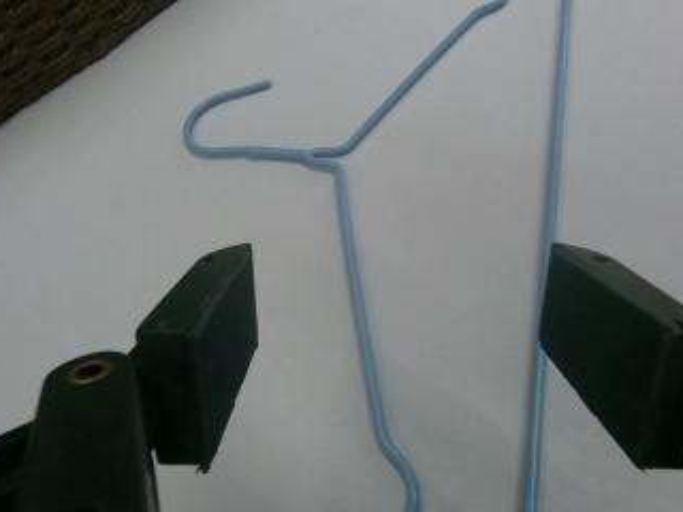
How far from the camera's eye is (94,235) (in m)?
0.24

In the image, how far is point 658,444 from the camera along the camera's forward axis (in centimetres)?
6.9

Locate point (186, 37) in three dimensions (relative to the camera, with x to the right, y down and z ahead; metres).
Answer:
(-0.105, -0.149, 0.318)

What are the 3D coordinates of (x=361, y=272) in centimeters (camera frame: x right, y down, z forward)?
(0.9, 0.7, 20.0)

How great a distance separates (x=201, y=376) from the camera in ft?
0.23

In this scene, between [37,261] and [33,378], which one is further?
[37,261]

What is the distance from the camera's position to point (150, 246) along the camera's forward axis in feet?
0.76

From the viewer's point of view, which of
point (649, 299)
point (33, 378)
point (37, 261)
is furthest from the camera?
point (37, 261)

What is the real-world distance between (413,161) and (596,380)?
0.16 meters

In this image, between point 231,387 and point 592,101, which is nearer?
point 231,387

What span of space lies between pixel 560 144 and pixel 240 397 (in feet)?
0.59

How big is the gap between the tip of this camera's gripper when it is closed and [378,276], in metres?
0.09

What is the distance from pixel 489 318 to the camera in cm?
17.9

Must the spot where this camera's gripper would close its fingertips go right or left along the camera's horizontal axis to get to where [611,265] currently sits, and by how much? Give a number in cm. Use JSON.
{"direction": "right", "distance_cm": 3.8}

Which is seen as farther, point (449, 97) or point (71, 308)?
point (449, 97)

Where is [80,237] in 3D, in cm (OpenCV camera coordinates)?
(-13.5, -0.9, 24.3)

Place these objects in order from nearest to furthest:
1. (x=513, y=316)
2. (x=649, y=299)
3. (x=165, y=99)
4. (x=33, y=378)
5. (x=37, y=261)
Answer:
(x=649, y=299), (x=513, y=316), (x=33, y=378), (x=37, y=261), (x=165, y=99)

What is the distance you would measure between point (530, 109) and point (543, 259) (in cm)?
8.6

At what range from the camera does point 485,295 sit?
0.18m

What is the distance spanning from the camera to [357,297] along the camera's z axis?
0.19 metres

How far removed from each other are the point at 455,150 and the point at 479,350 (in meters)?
0.10

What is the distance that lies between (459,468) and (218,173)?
181 millimetres

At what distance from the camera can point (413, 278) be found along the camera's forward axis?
0.637ft

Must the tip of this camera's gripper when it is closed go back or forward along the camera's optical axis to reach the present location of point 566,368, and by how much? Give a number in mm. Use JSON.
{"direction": "back", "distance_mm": 23}

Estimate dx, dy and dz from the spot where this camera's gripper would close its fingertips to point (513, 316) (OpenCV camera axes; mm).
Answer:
(54, 17, 66)

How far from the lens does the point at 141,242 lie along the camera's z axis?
9.19 inches
